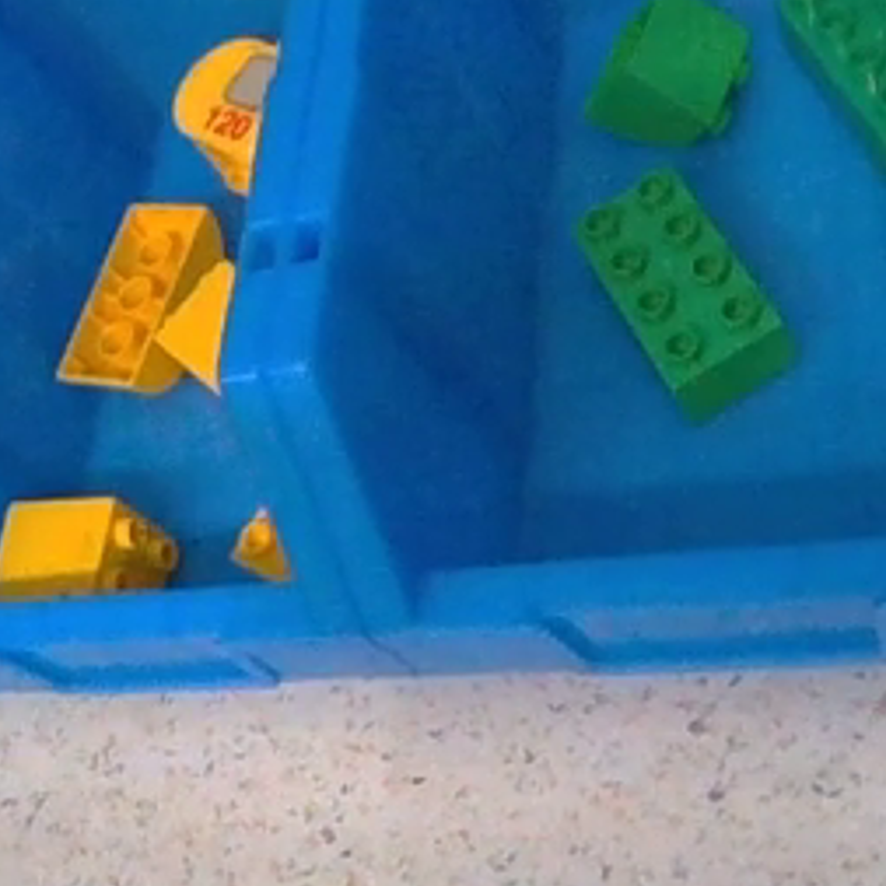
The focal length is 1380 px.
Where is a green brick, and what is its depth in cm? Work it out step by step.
Pixel: (712, 334)
Opposite edges: (633, 326), (736, 260)
Span in the image = √((736 − 633)² + (326 − 260)²) = 122 px
Physical span ≈ 3.0 cm
Depth = focal length × physical span ÷ span in the image = 1380 × 3.0 ÷ 122 = 33.9 cm
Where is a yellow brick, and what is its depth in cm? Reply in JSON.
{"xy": [68, 548], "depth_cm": 38.4}
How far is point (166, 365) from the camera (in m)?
0.418
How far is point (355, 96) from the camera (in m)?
0.294
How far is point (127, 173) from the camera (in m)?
0.470
